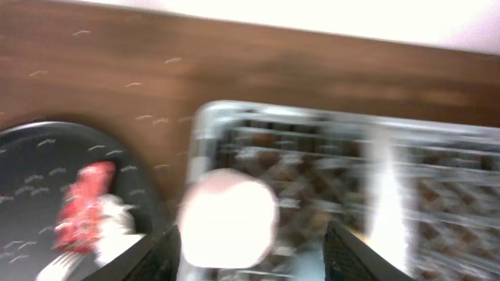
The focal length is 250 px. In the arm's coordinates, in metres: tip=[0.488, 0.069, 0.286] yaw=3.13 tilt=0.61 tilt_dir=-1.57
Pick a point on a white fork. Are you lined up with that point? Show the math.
White fork: pixel (59, 268)
Going straight down, the gripper lands at: (250, 201)
Error right in the image ≈ -0.274 m
Error up in the image ≈ -0.102 m
Image right, in the arm's axes = (cos(yaw), sin(yaw)) = (cos(3.13), sin(3.13)) = (-1.000, 0.012)
Image up, in the arm's axes = (-sin(yaw), cos(yaw)) = (-0.012, -1.000)
Move = error right × image right + error up × image up = -0.274 × (-1.000, 0.012) + (-0.102) × (-0.012, -1.000) = (0.275, 0.099) m
Goal = tip + move = (0.488, 0.069) + (0.275, 0.099) = (0.763, 0.168) m
Distance to move = √(0.275² + 0.099²) = 0.292 m
Lined up (within 0.02 m)? 0.292 ≥ 0.02, so no
